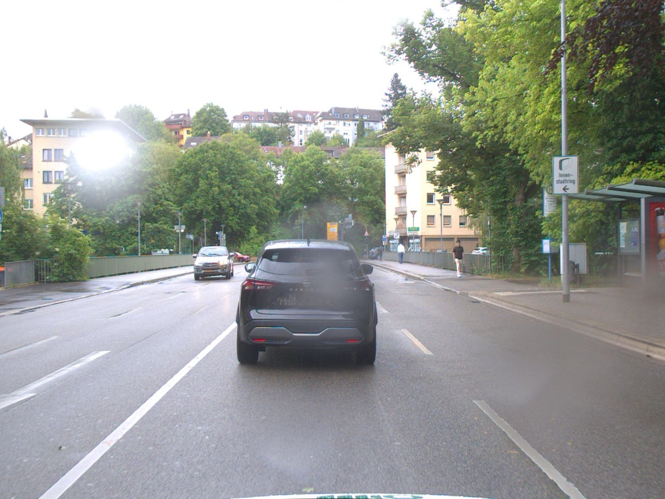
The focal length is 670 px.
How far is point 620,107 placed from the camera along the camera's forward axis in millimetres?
22411

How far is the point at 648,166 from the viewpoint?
2050cm

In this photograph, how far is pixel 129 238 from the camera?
7383cm

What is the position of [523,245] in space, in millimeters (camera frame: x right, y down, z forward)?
(8748, -192, 30685)

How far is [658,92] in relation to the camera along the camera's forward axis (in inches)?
826

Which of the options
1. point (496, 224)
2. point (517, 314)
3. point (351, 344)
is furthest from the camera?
point (496, 224)

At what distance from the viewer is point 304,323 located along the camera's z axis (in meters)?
7.97

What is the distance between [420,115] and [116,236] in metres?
46.2

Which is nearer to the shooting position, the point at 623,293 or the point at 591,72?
the point at 591,72

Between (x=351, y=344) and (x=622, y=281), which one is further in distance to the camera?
(x=622, y=281)

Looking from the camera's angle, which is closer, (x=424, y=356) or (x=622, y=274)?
(x=424, y=356)

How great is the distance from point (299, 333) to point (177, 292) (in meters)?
18.1

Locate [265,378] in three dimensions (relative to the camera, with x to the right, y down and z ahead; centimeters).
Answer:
(-79, 145, 791)

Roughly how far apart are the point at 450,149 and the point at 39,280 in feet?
65.4

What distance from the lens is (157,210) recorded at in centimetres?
7558

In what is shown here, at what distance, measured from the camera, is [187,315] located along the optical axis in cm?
1559

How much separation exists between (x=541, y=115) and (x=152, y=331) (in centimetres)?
1410

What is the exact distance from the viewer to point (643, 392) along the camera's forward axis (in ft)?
23.4

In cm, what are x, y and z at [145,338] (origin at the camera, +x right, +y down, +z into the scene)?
(-327, 148, 1173)

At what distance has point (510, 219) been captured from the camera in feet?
102

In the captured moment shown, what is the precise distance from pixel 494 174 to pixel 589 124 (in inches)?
292

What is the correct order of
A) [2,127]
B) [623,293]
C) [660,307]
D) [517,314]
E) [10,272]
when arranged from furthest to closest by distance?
[2,127] > [10,272] > [623,293] > [517,314] > [660,307]

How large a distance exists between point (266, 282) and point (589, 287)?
14.9 metres
